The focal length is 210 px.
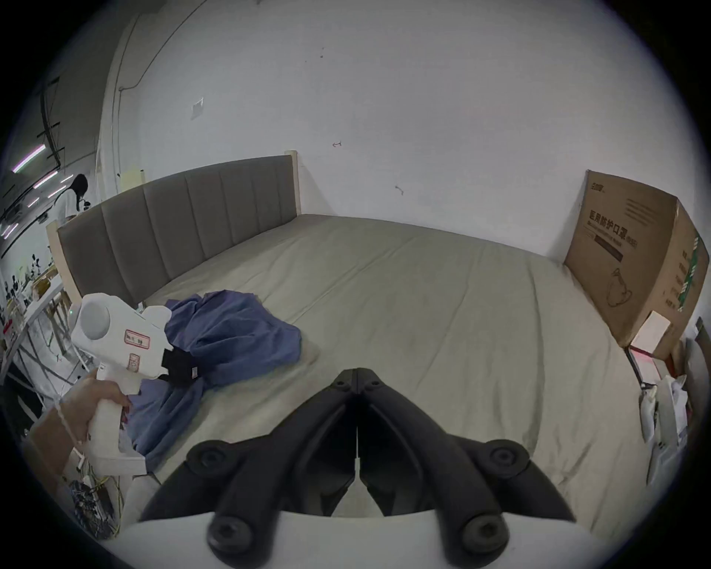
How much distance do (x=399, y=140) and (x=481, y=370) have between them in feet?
3.08

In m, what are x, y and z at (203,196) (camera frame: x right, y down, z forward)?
(-0.555, -0.322, 0.592)

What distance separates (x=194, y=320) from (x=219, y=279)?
0.656 ft

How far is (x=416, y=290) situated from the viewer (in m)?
0.50

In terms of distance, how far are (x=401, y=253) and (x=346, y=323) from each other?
37.3 cm

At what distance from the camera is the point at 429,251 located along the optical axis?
27.44 inches

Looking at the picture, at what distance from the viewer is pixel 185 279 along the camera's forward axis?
553mm

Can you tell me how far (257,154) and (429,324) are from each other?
1.38m

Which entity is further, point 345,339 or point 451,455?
point 345,339

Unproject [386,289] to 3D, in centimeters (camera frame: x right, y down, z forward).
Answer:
(7.6, 1.0, 50.8)

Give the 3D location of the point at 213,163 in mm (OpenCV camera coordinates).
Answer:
(-1128, -969, 1244)

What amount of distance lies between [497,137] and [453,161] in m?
0.24

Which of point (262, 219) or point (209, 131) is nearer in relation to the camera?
point (262, 219)

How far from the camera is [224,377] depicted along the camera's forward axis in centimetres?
28.2

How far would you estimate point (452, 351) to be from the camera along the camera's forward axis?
34.1 cm

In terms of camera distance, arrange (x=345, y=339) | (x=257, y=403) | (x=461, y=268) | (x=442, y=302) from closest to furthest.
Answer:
(x=257, y=403) < (x=345, y=339) < (x=442, y=302) < (x=461, y=268)

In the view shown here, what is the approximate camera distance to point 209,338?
0.32m

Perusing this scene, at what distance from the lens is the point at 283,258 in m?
0.65

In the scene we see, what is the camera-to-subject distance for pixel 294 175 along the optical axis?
1.03 m

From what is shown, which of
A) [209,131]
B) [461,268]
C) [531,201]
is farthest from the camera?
[209,131]

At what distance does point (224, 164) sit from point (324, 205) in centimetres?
58.7

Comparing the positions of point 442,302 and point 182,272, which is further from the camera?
point 182,272

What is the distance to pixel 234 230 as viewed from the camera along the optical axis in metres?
0.77
